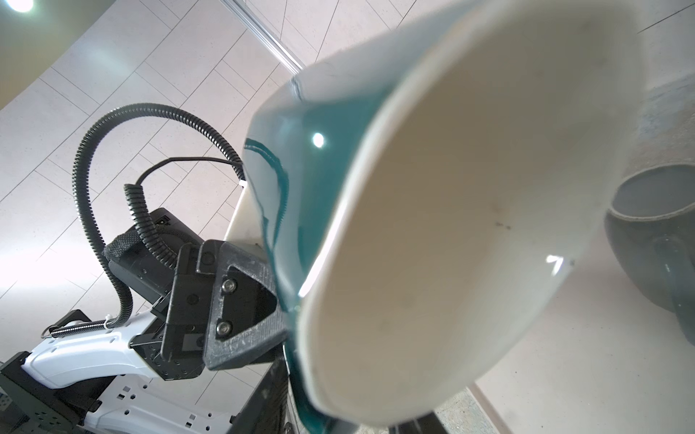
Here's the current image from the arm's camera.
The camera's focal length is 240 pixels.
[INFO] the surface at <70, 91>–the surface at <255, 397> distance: 36.1 in
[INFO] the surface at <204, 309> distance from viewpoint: 5.7 in
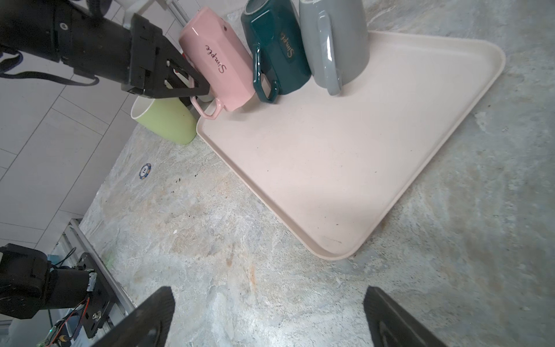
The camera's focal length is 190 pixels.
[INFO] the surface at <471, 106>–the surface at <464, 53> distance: 2.9 in
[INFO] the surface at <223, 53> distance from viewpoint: 10.6 in
